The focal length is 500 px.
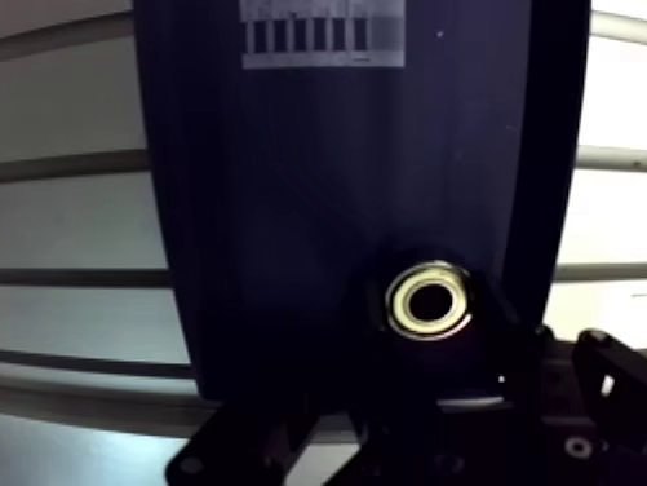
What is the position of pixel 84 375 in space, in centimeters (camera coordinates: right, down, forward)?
(-12.1, 6.6, 22.2)

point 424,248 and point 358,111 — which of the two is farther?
point 424,248

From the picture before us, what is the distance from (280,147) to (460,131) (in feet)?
0.193

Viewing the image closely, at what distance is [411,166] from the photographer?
16.1 cm

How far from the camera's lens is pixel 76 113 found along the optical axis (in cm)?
16.1

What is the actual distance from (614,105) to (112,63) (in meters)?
0.178

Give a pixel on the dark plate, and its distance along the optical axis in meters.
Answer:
(314,194), 0.167 meters

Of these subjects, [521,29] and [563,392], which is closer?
[563,392]

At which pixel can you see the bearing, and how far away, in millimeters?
[431, 300], 177 millimeters

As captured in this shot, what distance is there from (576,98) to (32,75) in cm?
18.5

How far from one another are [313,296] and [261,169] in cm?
5.2

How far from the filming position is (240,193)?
6.57 inches

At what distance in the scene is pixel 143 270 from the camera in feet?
0.640

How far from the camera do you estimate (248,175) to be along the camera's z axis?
0.164 metres

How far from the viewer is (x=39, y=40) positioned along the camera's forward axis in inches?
5.99

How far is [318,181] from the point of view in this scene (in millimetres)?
165

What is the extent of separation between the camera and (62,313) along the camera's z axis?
204 mm

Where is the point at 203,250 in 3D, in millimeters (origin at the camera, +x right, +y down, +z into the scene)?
(-42, 2, 171)

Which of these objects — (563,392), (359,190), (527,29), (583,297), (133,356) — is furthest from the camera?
(133,356)
